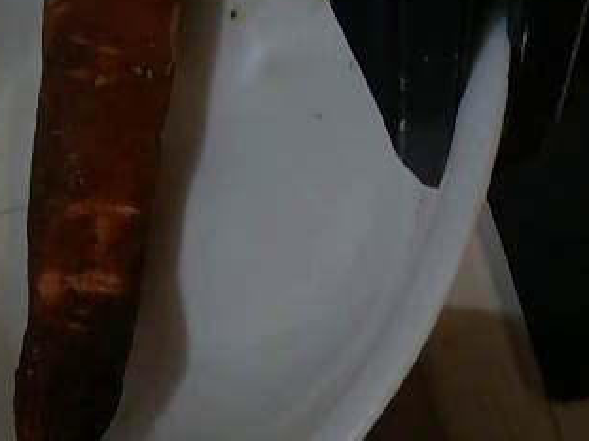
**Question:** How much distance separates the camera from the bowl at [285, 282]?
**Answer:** 130 mm.

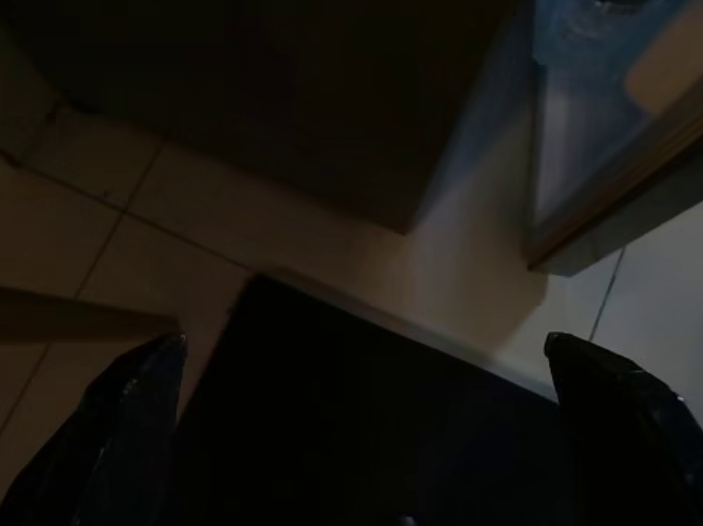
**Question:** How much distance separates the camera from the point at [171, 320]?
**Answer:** 698 mm.

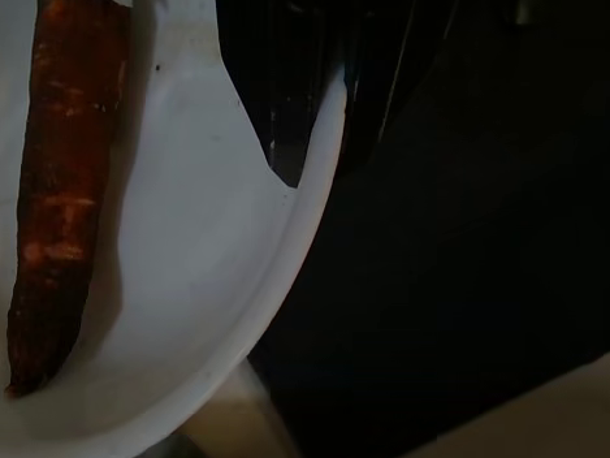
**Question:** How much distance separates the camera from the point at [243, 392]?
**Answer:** 751 mm.

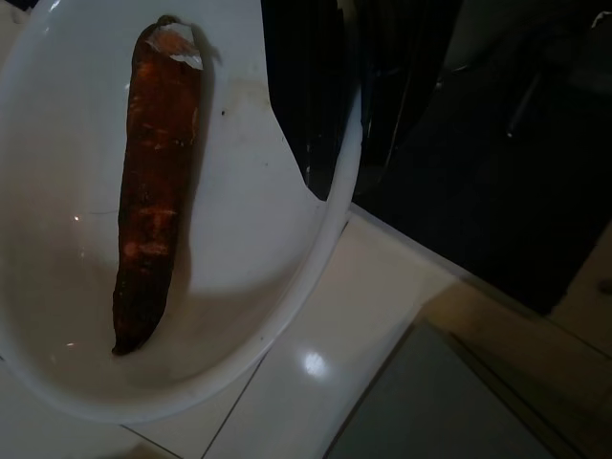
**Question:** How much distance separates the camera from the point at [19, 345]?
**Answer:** 124 mm.

